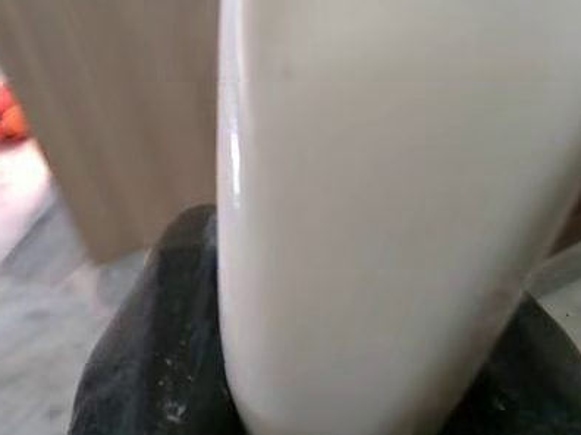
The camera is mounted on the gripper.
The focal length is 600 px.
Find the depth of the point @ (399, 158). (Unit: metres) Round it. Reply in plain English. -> 0.07m, roughly.
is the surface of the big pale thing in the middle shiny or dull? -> shiny
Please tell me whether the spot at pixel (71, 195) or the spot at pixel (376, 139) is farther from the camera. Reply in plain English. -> That would be the spot at pixel (71, 195).
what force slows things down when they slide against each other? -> friction
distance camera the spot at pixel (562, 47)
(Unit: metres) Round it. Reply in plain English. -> The camera is 0.07m from the spot at pixel (562, 47).
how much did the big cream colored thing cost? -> i can't tell what it cost from a photo.
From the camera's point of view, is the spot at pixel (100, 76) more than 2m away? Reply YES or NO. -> NO
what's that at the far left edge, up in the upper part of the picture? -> it's something blurry and reddish-orange, but it's too out of focus to say exactly what.
